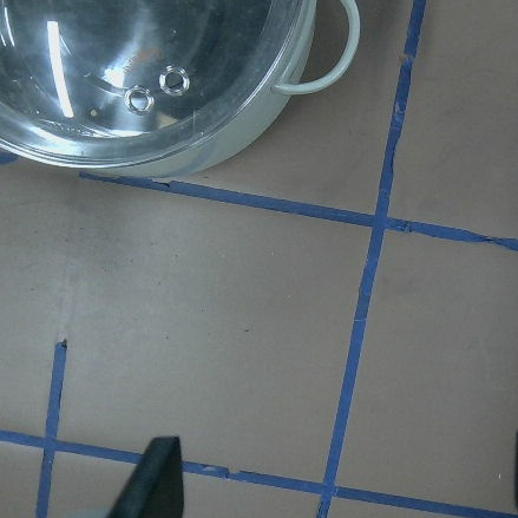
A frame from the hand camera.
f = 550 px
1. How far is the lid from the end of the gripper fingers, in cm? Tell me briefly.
31.6 cm away.
